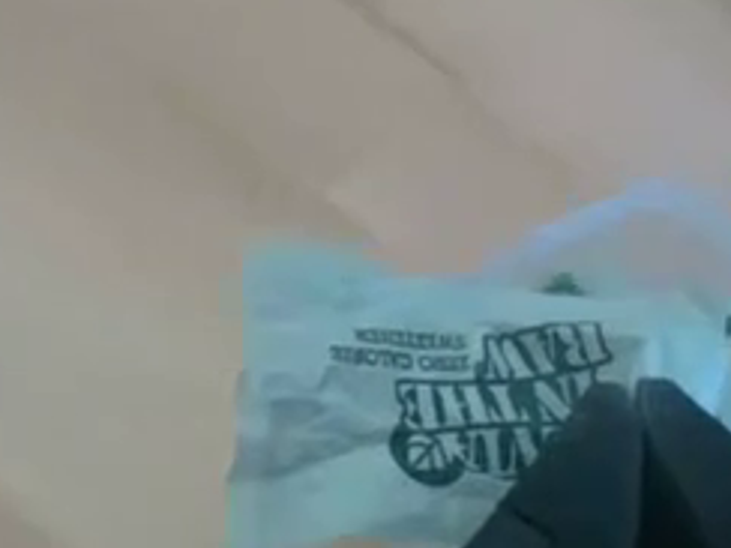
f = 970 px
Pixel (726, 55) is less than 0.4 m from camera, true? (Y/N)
Y
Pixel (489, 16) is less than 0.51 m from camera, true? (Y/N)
Y
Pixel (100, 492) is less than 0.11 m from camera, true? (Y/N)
N
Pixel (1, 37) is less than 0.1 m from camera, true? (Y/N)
N
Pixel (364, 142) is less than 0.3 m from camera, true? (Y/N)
Y
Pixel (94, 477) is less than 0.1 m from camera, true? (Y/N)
N
